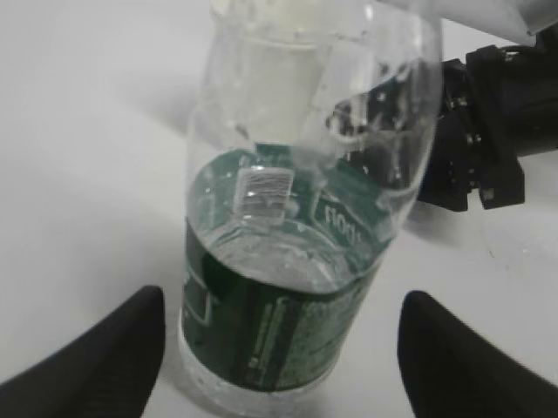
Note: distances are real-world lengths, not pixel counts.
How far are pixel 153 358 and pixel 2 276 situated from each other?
0.256ft

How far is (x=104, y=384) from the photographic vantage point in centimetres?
8.1

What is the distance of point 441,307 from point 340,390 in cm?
5.6

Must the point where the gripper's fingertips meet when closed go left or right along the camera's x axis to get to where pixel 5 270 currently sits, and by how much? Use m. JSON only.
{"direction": "left", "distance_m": 0.099}

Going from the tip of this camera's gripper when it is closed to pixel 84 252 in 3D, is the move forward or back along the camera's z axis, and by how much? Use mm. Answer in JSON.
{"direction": "forward", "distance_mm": 45}

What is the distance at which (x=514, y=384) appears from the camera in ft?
0.248

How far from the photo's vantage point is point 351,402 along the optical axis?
0.142 metres

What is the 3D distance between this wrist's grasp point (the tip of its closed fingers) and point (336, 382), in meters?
0.044

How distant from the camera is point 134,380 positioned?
96 millimetres

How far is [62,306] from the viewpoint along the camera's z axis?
0.482 feet

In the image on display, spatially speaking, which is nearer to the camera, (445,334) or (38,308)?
(445,334)

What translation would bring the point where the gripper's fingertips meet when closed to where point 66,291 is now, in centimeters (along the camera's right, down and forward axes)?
(-7.8, 0.1, 3.1)

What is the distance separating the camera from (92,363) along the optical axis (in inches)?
3.11

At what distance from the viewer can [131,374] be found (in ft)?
0.310

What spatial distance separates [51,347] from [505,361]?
12.7 centimetres

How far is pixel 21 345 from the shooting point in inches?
5.28

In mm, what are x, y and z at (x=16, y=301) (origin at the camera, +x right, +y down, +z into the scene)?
(-89, 35, 145)

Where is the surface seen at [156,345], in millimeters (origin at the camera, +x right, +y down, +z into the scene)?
(-32, 38, 110)

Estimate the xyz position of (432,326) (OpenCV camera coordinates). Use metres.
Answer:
(0.034, 0.030, 0.098)

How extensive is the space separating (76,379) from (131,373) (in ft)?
0.073

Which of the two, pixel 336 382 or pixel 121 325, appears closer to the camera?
pixel 121 325

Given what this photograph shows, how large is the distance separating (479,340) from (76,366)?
0.264 ft

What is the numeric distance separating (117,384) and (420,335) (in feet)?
0.227

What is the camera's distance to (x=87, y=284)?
0.155 meters

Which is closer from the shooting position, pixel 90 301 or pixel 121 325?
pixel 121 325
